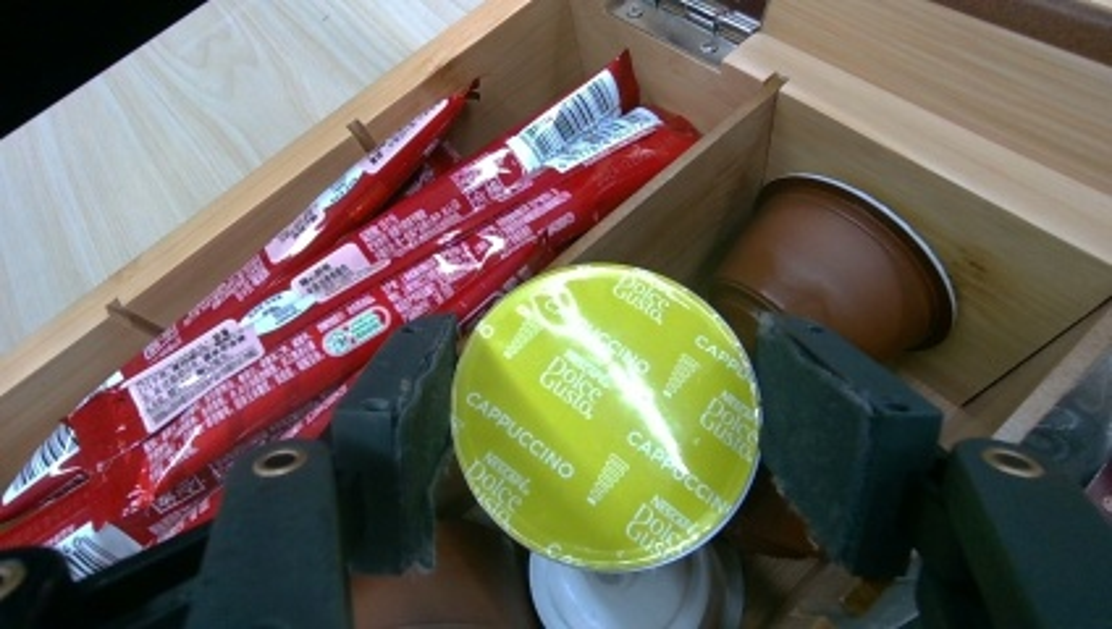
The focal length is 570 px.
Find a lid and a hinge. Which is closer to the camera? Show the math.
Lid: pixel (607, 399), depth ≈ 8.4 cm
Hinge: pixel (704, 27), depth ≈ 13.2 cm
Comparison: 8.4 < 13.2
Answer: lid
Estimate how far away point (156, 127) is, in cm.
29.0
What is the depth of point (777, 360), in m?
0.08
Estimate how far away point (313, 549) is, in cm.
5.0
